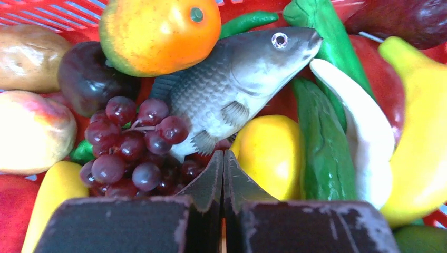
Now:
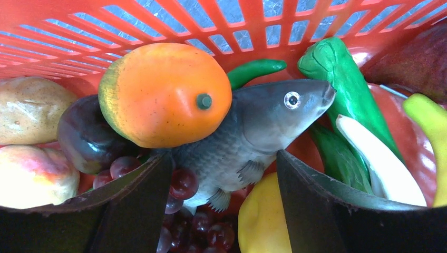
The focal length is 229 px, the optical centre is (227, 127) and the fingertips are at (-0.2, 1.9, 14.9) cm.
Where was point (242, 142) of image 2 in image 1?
[229, 80]
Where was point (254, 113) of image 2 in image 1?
[242, 49]
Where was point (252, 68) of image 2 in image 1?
[244, 20]
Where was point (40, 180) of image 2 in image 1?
[39, 120]
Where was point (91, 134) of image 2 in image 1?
[90, 73]
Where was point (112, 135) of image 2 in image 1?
[110, 75]
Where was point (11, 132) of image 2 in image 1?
[13, 73]
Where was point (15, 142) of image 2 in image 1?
[16, 85]
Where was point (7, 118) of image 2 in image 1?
[9, 59]
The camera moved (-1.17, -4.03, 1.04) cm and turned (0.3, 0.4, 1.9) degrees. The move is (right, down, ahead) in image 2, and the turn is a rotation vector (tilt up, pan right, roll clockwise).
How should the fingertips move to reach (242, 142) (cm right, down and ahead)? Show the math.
Same point in image 1: (229, 80)
Lens distortion: small
Without the rotation = (229, 80) rotated by (-0.3, -0.4, -1.9) degrees = (226, 81)
Parallax in y = 81 - 142 = -61 px
Pixels from centre = 81 - 127 = -46 px
Depth = (focal length × move down - pixels from centre × move ahead) / parallax = (229 × (-4.03) - (-46) × 1.04) / (-61) = (-922.87 - (-47.84)) / (-61) = -875.03 / (-61) = 14.3 cm
Right of the camera = (x - centre x) × depth / focal length = (242 - 227) × 14.3 / 229 = 0.9 cm
Down from the camera = (y - centre y) × depth / focal length = (142 - 127) × 14.3 / 229 = 0.9 cm
From the fingertips = (right, down, depth) - fingertips = (0.9, 0.9, 14.3) - (-0.2, 1.9, 14.9) = (1.1, -1.0, -0.6) cm
If I closed now, would that point be between the fingertips? maybe
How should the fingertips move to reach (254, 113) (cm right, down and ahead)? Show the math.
Same point in image 1: (242, 49)
Lens distortion: small
Without the rotation = (242, 49) rotated by (-0.3, -0.4, -1.9) degrees = (238, 50)
Parallax in y = 50 - 113 = -63 px
Pixels from centre = 50 - 127 = -77 px
Depth = (focal length × move down - pixels from centre × move ahead) / parallax = (229 × (-4.03) - (-77) × 1.04) / (-63) = (-922.87 - (-80.08)) / (-63) = -842.79 / (-63) = 13.4 cm
Right of the camera = (x - centre x) × depth / focal length = (254 - 227) × 13.4 / 229 = 1.6 cm
Down from the camera = (y - centre y) × depth / focal length = (113 - 127) × 13.4 / 229 = -0.8 cm
From the fingertips = (right, down, depth) - fingertips = (1.6, -0.8, 13.4) - (-0.2, 1.9, 14.9) = (1.8, -2.7, -1.5) cm
If I closed now, would that point be between the fingertips? no
